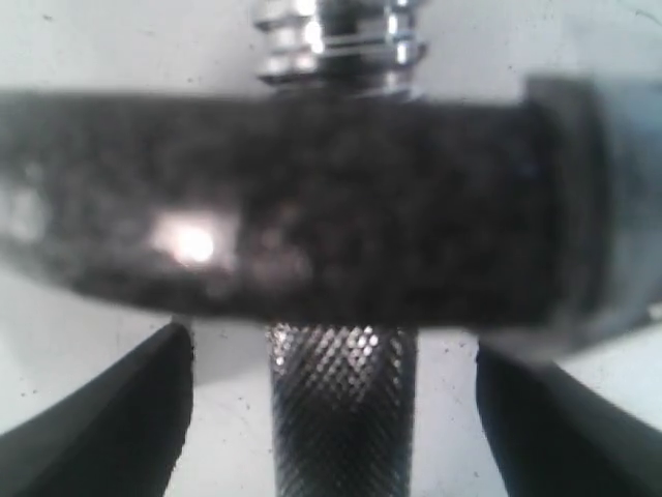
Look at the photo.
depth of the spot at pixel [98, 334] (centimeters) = 12.0
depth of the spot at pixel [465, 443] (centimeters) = 19.0
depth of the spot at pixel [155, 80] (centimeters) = 11.0
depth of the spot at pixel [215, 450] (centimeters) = 14.3
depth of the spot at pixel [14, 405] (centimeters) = 11.6
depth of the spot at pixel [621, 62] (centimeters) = 15.6
